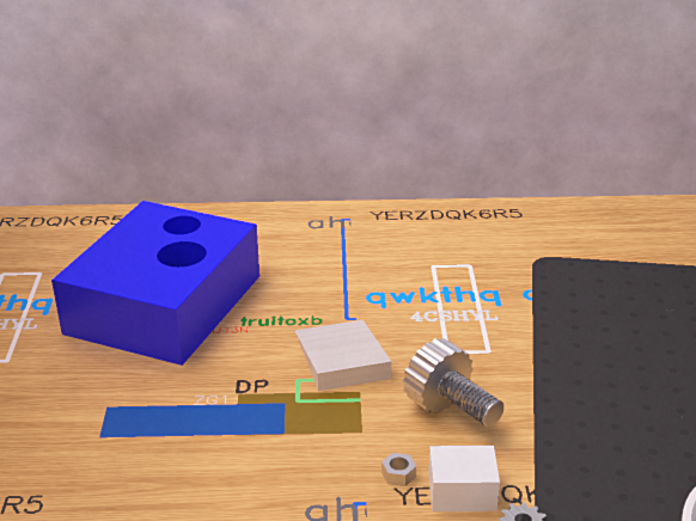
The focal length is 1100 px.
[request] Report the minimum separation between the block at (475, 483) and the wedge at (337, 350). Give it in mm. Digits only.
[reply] 101
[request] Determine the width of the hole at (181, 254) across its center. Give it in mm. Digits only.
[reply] 38
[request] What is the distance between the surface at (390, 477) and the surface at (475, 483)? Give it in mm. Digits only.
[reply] 58
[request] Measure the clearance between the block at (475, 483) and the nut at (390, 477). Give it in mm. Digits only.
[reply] 8
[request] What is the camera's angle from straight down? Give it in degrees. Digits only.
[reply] 58
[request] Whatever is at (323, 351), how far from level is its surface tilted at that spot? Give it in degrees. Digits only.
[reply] 12
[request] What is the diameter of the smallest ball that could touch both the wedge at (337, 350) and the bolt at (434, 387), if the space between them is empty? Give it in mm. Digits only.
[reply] 31
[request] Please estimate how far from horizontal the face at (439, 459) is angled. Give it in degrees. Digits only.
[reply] 0
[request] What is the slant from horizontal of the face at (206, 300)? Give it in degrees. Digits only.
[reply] 90
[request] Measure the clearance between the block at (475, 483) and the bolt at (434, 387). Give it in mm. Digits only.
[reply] 25
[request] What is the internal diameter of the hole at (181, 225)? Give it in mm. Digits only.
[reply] 30
